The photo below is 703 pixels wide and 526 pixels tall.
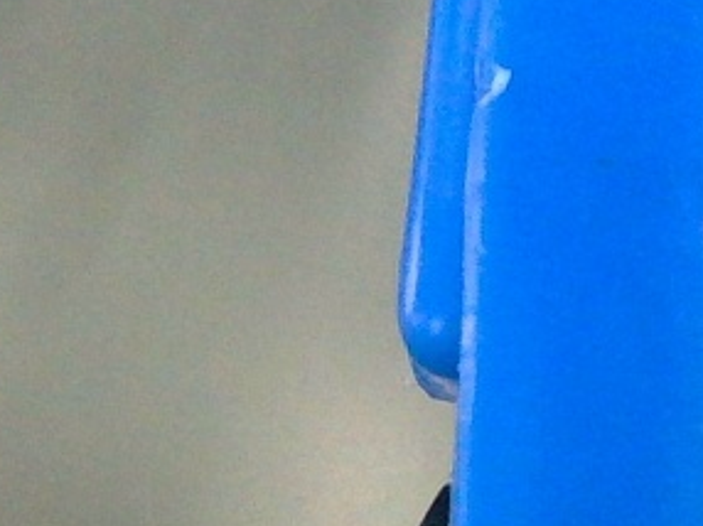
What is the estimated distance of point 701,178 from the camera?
0.200 ft

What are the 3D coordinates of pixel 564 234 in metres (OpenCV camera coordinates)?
(0.013, -0.002, 0.062)

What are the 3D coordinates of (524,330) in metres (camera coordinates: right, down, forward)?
(0.011, 0.004, 0.062)

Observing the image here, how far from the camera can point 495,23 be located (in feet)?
0.215

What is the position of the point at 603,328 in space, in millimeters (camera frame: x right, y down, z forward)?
(16, 4, 61)

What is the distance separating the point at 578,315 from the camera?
6.1cm

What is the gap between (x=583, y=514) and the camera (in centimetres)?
6.0

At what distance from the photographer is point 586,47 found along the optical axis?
0.064 m

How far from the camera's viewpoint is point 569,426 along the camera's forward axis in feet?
0.200

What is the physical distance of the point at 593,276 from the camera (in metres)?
0.061

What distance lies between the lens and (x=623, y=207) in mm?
62

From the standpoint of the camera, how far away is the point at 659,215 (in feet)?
0.201
